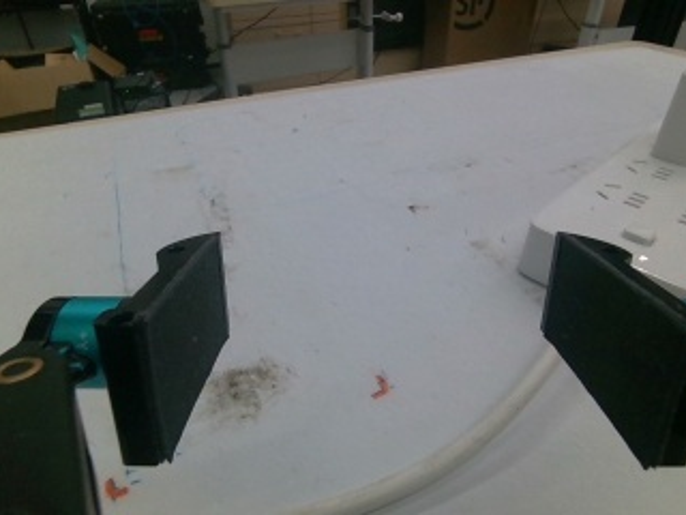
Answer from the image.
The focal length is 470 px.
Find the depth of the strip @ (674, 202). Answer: 0.233 m
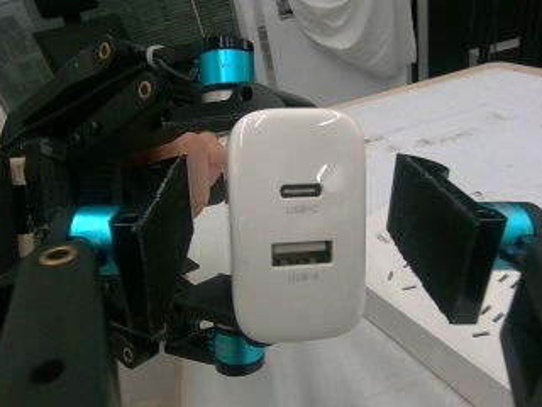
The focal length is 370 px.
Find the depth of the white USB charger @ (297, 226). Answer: 0.078 m
